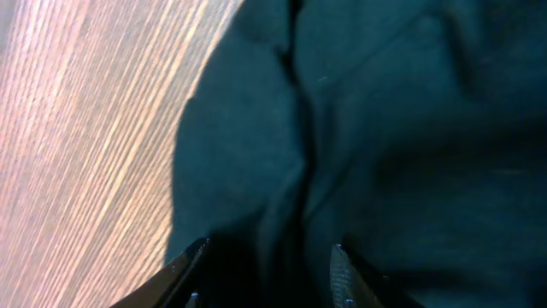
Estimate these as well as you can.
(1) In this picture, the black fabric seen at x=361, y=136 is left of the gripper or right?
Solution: Right.
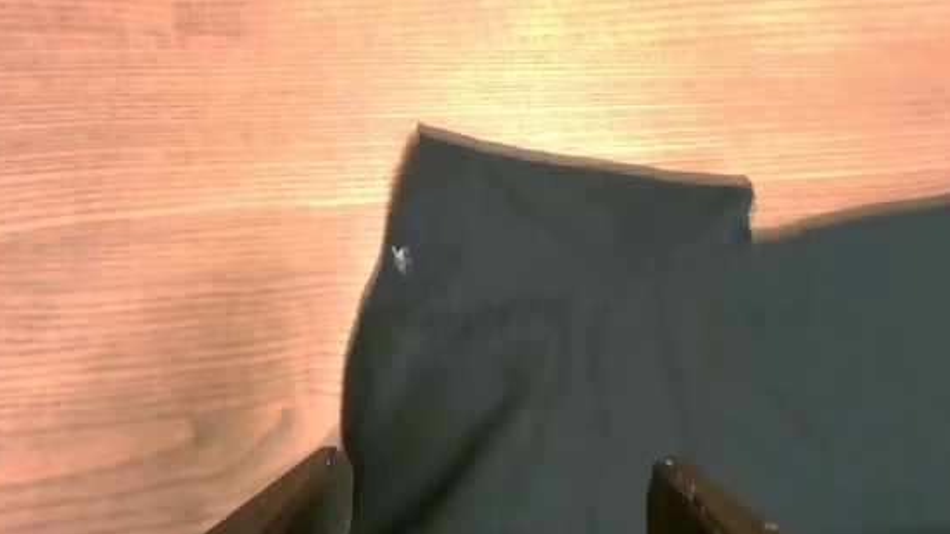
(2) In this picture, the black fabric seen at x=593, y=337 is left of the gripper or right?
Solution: Right.
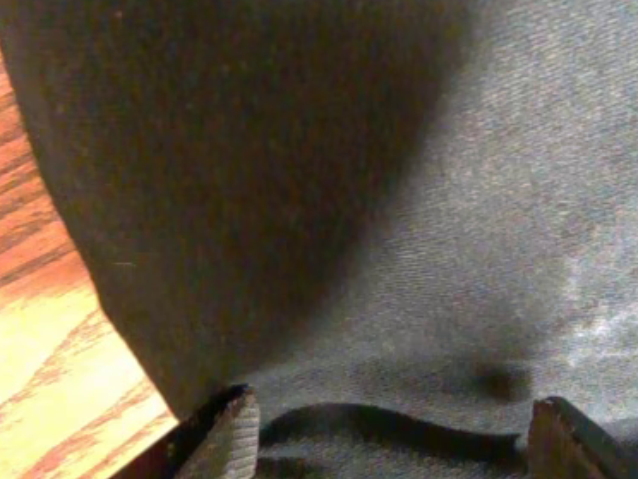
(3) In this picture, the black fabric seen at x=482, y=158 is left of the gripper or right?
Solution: Right.
